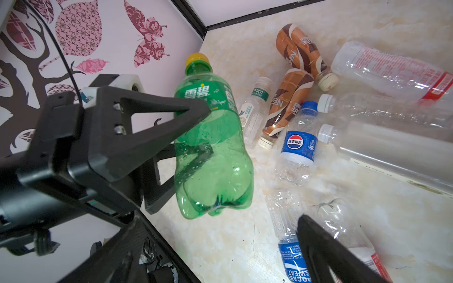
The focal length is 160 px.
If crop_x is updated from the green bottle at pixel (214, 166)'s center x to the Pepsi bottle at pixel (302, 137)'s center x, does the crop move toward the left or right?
Right
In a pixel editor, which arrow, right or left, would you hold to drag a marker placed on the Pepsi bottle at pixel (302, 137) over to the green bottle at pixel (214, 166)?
Left
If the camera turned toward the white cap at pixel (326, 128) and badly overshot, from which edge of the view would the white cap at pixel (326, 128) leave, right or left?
Left
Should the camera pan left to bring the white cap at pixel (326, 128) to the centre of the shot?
No
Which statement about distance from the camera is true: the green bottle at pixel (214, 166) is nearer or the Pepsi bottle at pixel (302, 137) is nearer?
The green bottle is nearer
